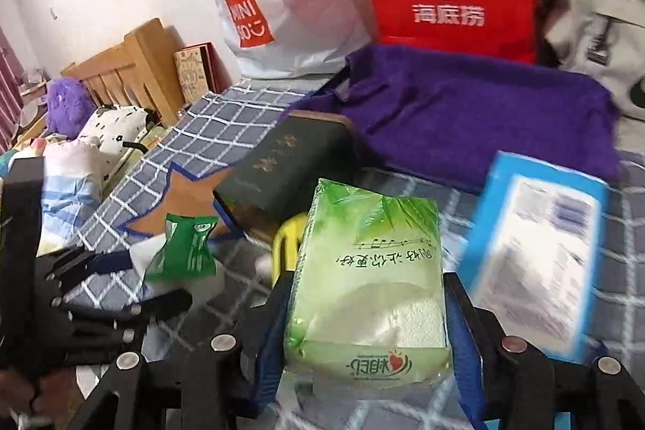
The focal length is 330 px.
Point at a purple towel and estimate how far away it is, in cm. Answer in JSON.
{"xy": [432, 115], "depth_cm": 37.4}
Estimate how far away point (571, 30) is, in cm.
33.2
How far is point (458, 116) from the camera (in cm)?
36.9
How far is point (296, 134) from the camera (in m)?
0.294
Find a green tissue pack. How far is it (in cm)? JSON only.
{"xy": [366, 321], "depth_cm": 9.1}
